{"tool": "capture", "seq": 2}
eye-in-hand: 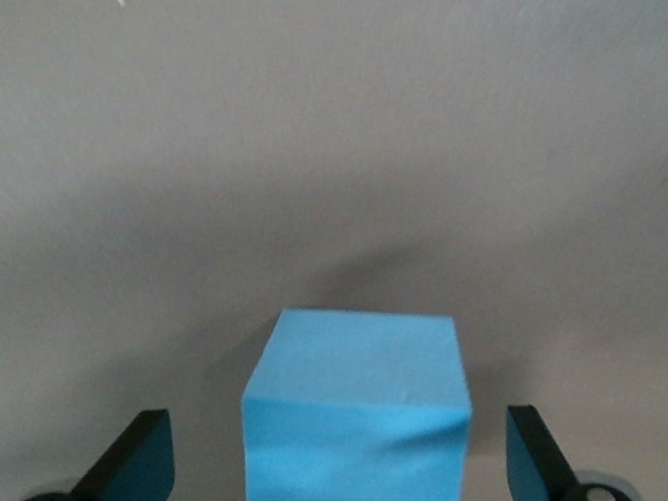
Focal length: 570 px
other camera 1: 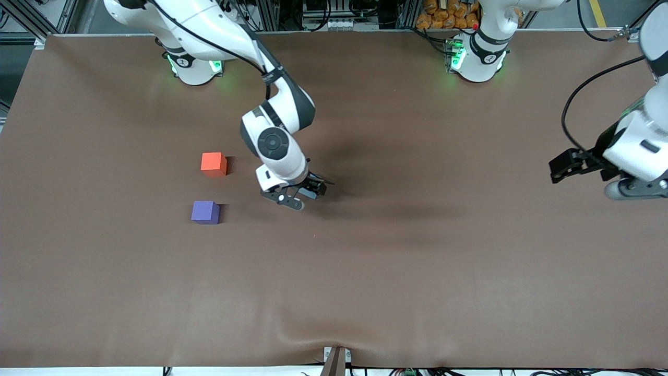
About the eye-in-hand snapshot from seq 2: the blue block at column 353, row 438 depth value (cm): 13.9
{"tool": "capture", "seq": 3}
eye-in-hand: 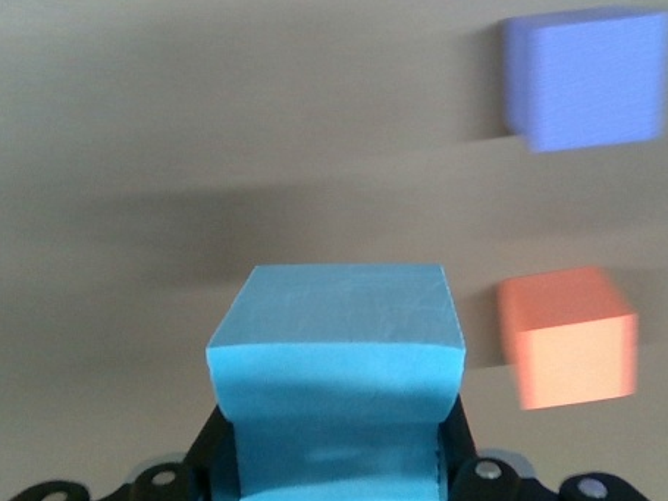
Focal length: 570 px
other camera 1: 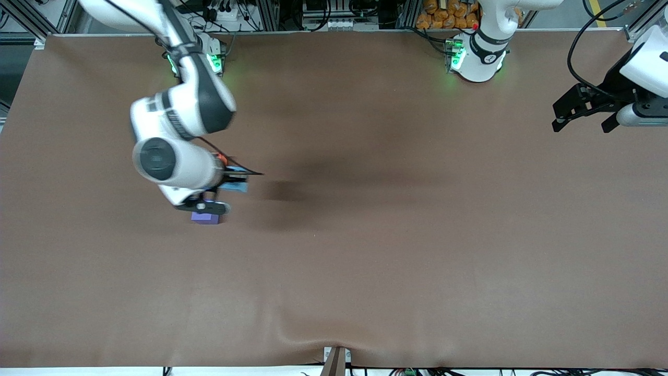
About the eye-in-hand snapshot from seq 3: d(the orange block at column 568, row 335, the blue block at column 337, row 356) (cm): 23.6
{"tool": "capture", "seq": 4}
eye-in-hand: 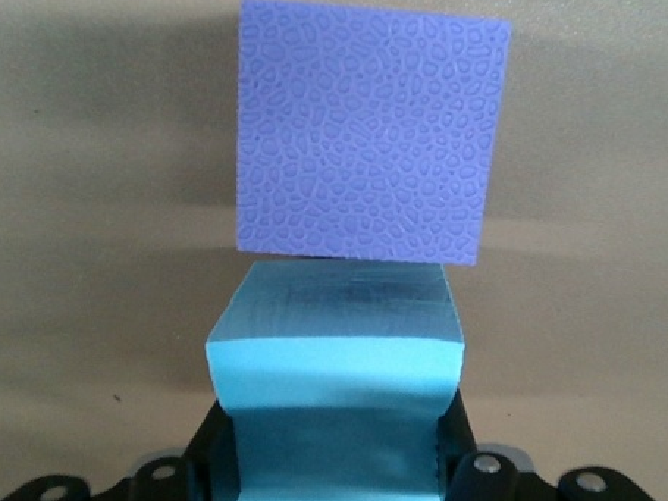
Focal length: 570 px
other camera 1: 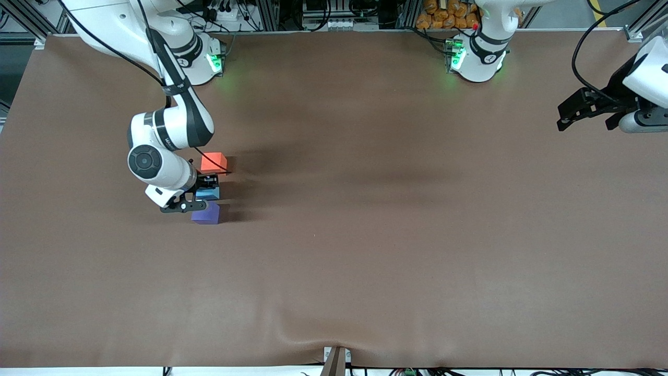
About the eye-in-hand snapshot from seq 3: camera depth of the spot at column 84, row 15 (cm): 31.4
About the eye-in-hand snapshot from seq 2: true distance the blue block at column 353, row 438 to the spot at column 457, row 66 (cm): 11.9
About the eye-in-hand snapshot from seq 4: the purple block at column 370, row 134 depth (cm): 12.9
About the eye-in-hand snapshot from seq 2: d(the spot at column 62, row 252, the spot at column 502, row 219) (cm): 16.3
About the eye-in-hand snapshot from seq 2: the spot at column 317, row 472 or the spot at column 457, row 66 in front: spot at column 317, row 472
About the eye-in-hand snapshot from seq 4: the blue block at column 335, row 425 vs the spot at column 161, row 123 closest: blue block at column 335, row 425
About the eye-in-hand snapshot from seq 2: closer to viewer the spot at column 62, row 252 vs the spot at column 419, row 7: spot at column 419, row 7
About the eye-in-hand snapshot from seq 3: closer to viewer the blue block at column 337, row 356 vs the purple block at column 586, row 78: blue block
